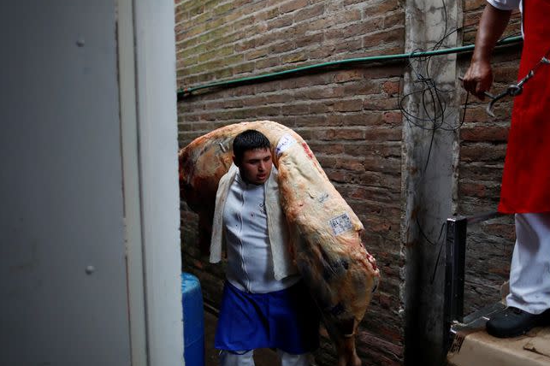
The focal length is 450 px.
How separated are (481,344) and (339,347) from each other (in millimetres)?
1237

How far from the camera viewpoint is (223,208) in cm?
287

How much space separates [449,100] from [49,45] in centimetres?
255

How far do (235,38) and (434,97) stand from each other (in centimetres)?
212

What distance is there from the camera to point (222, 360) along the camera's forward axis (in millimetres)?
2966

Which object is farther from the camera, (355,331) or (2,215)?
(355,331)

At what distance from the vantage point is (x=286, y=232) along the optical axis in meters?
2.72

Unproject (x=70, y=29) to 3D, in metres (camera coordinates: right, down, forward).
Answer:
(-0.33, -0.25, 0.75)

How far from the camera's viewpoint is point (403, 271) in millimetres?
3029

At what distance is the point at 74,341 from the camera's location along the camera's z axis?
79 cm

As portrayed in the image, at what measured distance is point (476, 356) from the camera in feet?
4.90

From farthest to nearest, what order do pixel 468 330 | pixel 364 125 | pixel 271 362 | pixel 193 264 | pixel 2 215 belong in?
1. pixel 193 264
2. pixel 271 362
3. pixel 364 125
4. pixel 468 330
5. pixel 2 215

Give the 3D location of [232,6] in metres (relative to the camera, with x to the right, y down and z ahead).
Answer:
(-0.40, -1.65, 4.26)

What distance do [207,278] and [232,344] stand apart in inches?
92.4

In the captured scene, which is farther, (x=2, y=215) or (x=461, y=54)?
(x=461, y=54)

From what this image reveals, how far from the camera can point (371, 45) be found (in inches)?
121

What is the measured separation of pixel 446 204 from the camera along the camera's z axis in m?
2.88

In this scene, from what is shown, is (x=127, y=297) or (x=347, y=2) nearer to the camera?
(x=127, y=297)

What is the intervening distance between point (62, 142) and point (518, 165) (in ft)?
4.91

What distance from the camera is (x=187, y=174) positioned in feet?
10.1

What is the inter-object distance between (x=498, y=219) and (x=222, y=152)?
1712mm

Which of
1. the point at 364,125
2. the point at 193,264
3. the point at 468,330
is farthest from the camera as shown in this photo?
the point at 193,264

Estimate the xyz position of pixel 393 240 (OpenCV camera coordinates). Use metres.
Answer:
(0.81, 0.39, 3.07)
